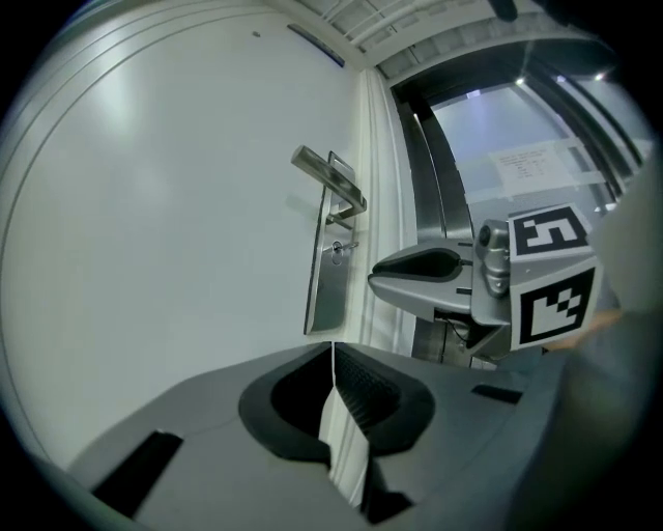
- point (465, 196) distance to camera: 19.0 in
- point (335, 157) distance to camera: 10.7 in
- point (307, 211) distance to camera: 8.8 in
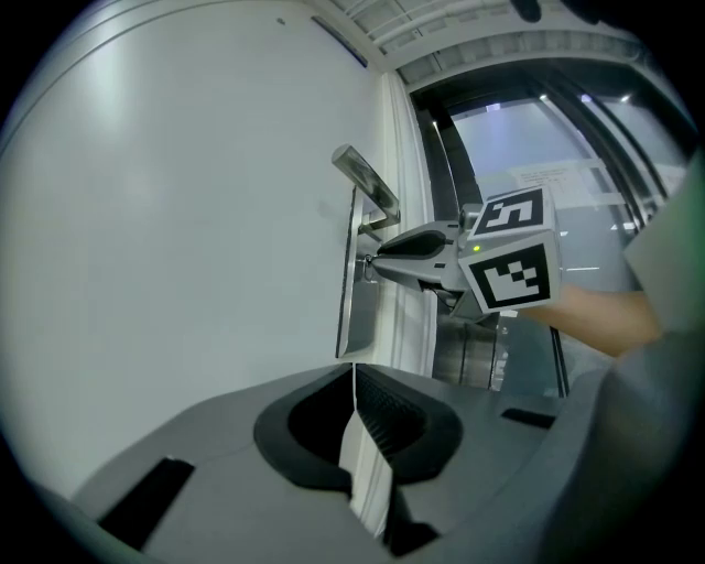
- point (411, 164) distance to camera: 13.9 in
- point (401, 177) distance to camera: 12.4 in
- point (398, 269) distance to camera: 7.1 in
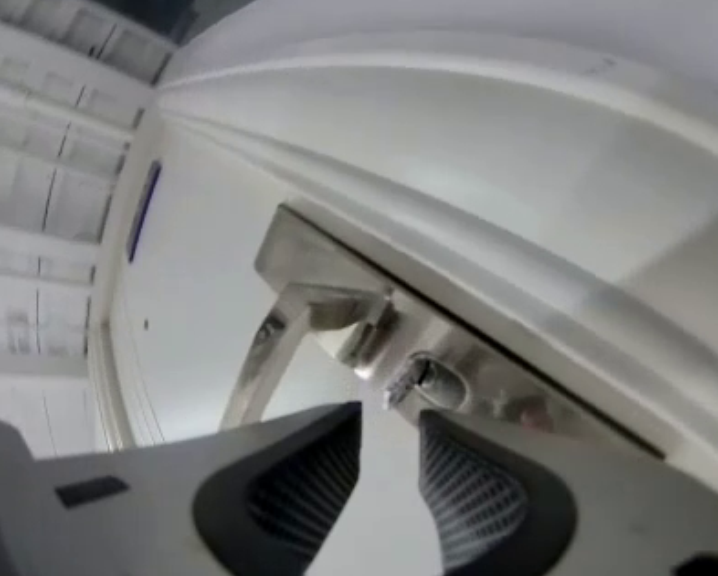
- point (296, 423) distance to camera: 3.8 in
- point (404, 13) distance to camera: 5.6 in
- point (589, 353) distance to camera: 3.5 in
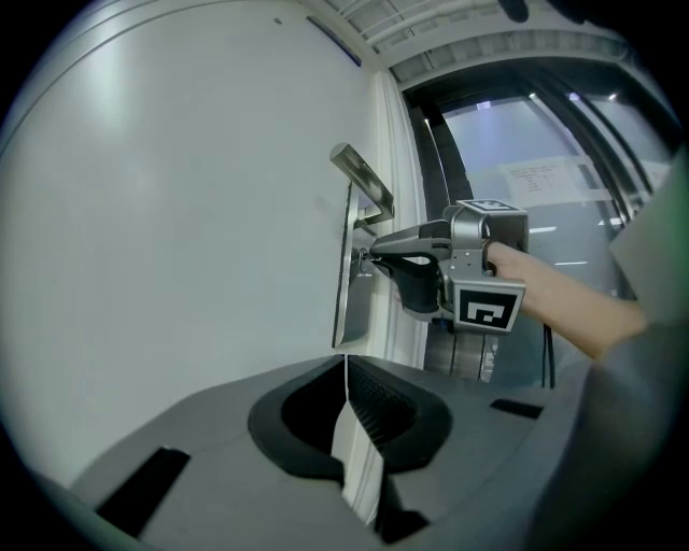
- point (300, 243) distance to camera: 6.8 in
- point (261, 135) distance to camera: 5.2 in
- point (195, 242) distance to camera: 3.8 in
